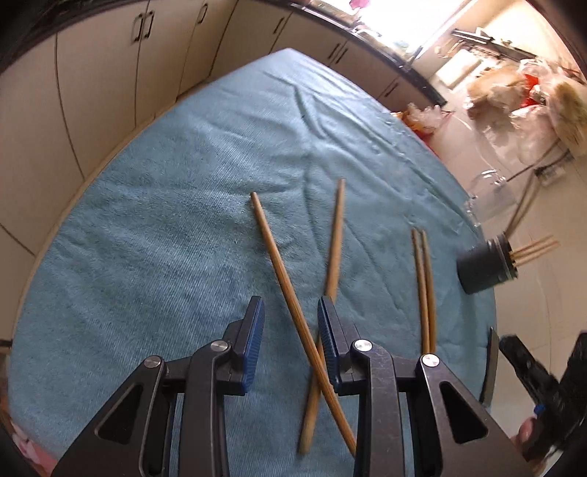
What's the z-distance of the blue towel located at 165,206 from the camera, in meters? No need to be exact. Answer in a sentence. Along the camera's viewing axis, the blue towel located at 165,206 is 0.13 m out.
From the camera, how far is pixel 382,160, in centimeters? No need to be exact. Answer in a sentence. The camera is separated from pixel 382,160 by 30 cm.
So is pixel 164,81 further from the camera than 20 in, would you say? yes
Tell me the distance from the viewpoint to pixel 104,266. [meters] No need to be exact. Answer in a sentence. The estimated depth of pixel 104,266 from the camera is 0.10 m.
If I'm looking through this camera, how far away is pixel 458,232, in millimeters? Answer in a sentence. The z-distance from the camera to pixel 458,232 is 355 mm.
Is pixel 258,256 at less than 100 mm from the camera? no
